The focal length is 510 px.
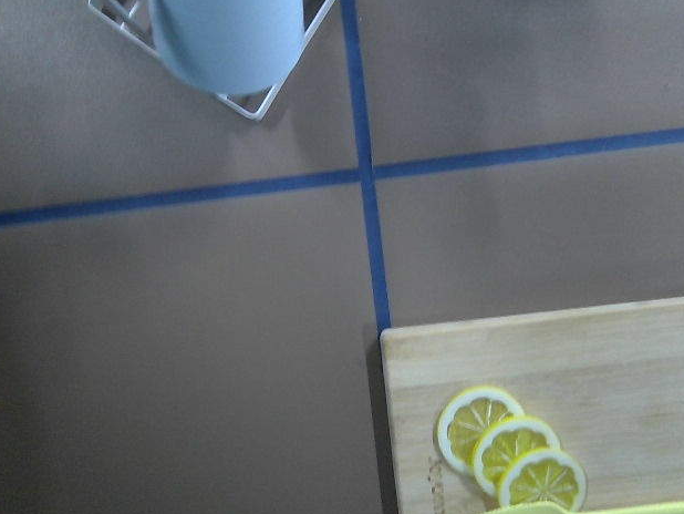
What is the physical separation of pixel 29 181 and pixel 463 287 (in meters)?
0.293

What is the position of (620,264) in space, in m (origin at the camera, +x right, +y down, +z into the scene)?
(0.180, 0.005, 0.333)

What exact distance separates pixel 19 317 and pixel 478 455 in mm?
307

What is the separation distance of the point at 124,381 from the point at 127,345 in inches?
0.95

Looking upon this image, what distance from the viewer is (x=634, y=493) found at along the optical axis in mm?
320

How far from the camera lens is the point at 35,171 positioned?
0.337 metres

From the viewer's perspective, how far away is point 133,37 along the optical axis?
332mm

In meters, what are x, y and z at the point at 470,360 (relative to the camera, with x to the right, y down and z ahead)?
(0.080, 0.064, 0.320)

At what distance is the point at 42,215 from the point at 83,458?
0.532 feet

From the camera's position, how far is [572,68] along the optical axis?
330 mm

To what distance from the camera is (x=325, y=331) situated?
1.102 ft

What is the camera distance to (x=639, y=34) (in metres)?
0.329

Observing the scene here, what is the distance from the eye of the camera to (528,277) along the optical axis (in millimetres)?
334

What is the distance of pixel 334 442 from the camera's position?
33.6 cm

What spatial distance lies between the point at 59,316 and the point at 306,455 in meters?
0.186

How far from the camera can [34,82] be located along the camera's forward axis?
0.336m

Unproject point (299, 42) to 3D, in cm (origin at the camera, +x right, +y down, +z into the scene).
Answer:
(-2.0, -10.1, 24.3)

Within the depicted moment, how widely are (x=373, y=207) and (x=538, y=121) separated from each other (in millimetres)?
120
